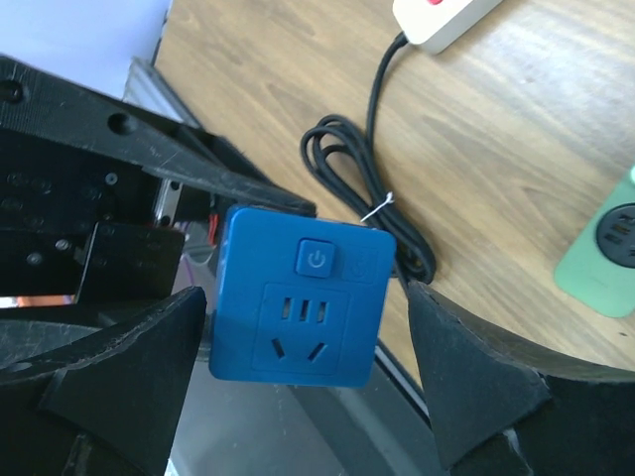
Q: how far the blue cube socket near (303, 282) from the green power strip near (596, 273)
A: 19.4cm
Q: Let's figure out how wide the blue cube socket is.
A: 5.8cm
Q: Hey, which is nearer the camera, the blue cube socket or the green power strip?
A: the blue cube socket
